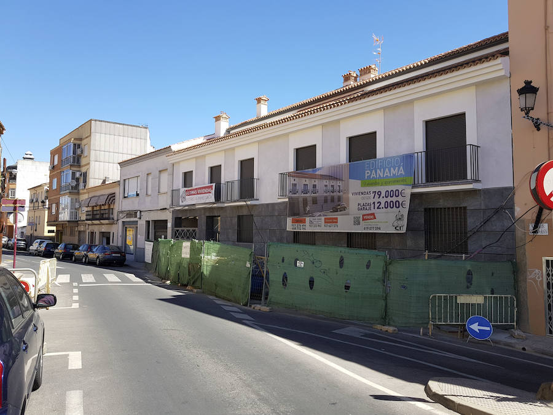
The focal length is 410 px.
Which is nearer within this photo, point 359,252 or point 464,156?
point 359,252

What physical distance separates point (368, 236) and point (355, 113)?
15.0 ft

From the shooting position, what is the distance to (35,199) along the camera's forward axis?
193 feet

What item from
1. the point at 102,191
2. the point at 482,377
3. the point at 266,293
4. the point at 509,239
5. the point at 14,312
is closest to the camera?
the point at 14,312

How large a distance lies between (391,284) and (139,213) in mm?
24847

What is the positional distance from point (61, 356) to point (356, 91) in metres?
16.3

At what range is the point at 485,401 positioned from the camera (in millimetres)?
4789

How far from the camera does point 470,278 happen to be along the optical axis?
9.42m

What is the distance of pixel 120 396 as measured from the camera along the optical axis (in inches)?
191

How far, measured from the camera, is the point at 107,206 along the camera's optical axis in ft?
122

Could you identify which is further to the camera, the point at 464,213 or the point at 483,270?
the point at 464,213

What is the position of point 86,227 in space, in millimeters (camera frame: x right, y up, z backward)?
(-19454, -2081, -42219)

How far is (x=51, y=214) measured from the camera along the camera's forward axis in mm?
50156

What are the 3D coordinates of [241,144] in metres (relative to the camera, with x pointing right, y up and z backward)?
(-1.78, 3.21, -21.09)

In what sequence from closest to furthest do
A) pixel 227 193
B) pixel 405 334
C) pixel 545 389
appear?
pixel 545 389 → pixel 405 334 → pixel 227 193

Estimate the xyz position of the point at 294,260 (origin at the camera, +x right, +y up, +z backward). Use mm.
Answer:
(492, -1484, -11555)

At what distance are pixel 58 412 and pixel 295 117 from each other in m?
14.7

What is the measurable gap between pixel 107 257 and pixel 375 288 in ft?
70.2

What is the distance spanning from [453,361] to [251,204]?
45.8 ft

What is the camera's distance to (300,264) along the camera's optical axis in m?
11.4

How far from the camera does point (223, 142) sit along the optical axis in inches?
861

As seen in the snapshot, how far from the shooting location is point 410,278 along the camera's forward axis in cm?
930

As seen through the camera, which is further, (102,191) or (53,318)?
(102,191)
